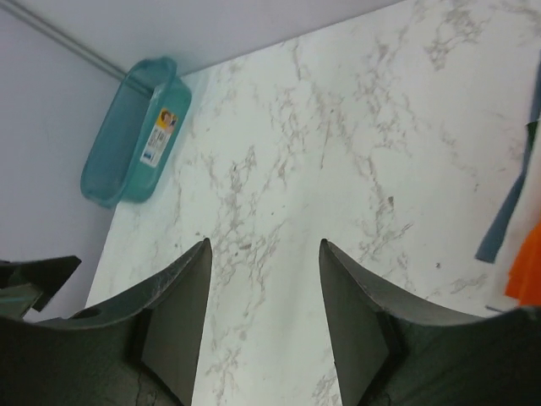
the spot at (340, 361) depth (from camera): 110 millimeters
sensor-to-spot at (303, 194) distance: 500 millimeters
depth to the spot at (248, 53): 696 millimeters
